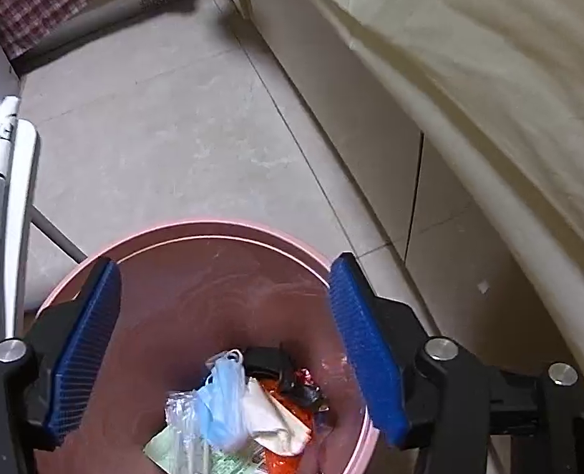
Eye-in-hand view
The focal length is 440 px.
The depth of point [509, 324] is 0.275 m.
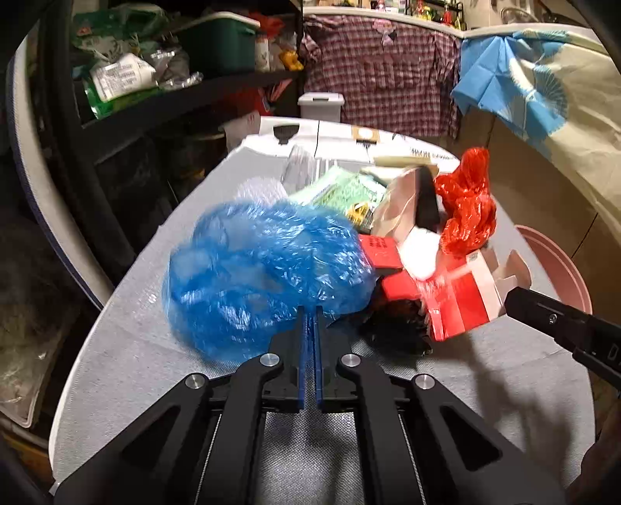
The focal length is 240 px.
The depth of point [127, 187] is 0.343 m.
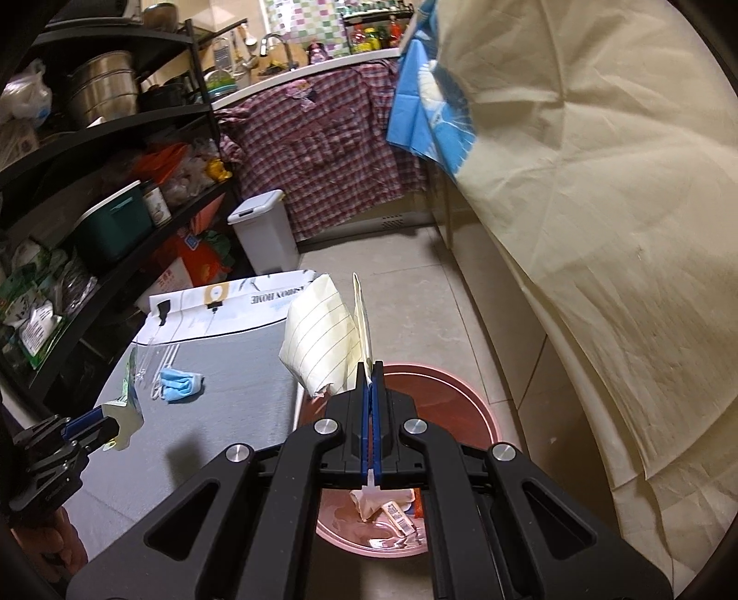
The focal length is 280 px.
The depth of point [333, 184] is 1.116 m.
